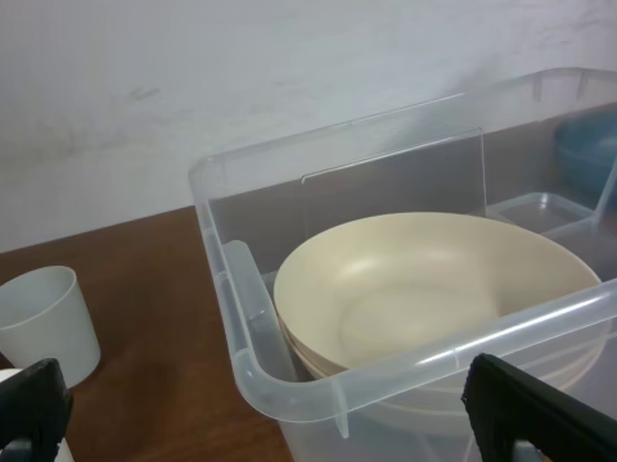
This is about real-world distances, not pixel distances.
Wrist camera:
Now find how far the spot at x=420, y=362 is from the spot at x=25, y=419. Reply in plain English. My estimate is 12.2 centimetres.
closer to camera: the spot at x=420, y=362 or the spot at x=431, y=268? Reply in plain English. I'd say the spot at x=420, y=362.
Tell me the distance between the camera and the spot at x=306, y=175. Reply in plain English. It's about 37.8 centimetres away.
